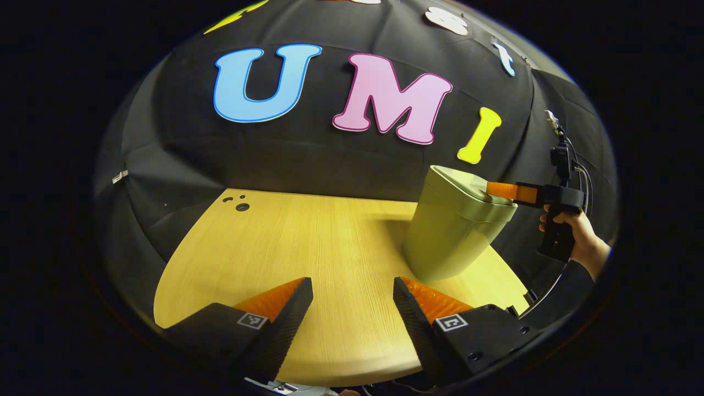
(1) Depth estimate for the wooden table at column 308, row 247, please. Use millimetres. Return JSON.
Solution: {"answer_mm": 470}
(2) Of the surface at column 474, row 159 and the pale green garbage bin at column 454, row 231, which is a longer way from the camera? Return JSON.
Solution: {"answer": "surface at column 474, row 159"}
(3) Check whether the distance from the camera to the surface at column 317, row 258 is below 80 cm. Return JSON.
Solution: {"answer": true}
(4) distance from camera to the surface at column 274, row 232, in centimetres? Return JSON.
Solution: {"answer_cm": 49.4}
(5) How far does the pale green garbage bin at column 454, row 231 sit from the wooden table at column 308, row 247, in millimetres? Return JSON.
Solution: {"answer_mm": 374}
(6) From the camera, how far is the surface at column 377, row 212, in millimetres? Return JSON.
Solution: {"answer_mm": 689}
